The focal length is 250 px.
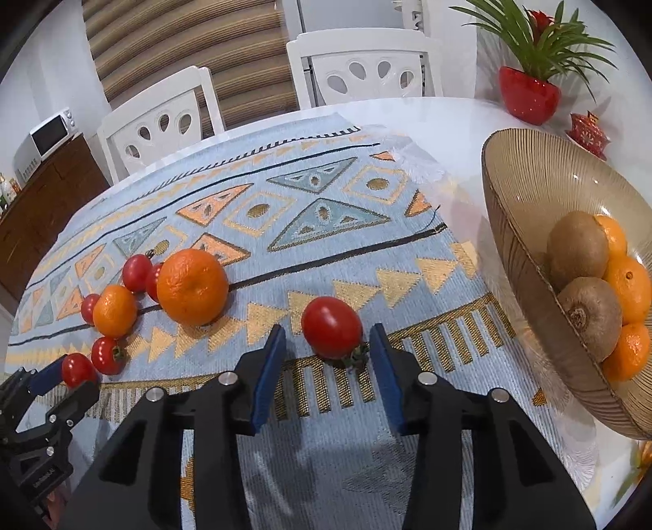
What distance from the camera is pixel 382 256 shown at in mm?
154

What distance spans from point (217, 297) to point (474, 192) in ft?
0.733

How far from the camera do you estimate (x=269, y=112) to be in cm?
138.7

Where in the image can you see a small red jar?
[587,126]

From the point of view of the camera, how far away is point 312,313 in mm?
113

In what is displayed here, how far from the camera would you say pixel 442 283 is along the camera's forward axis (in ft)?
0.443

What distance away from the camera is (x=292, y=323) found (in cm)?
13.6

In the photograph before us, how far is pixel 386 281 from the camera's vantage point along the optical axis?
5.63 inches

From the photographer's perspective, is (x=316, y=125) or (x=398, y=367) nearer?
(x=398, y=367)

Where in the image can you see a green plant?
(536,53)

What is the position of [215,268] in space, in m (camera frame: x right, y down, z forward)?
(-0.064, 0.000, 0.135)

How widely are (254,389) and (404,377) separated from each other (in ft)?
0.164

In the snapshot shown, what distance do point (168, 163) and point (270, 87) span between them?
132.0 centimetres

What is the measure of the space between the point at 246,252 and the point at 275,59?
1.616m

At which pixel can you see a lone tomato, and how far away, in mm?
(331, 327), 107 mm

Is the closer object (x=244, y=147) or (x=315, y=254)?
(x=315, y=254)

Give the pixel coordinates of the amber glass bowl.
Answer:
(526,196)

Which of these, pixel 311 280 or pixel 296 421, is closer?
pixel 296 421

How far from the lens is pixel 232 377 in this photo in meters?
0.075

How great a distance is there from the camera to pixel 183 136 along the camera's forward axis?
0.487 metres

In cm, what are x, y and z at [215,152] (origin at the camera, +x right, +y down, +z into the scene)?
(-16.7, -17.7, 32.6)
